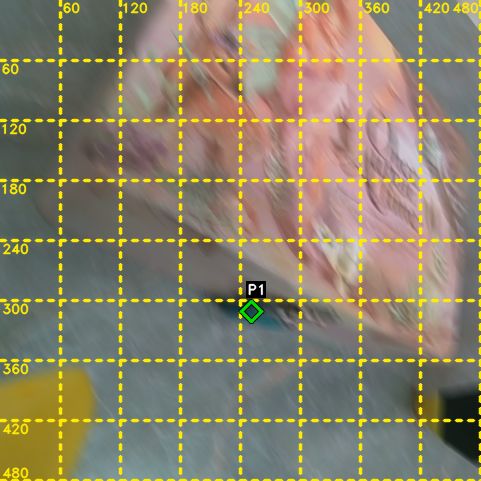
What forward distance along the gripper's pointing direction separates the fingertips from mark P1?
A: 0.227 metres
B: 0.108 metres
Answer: B: 0.108 metres
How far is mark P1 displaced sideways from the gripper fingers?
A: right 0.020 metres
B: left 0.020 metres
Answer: B: left 0.020 metres
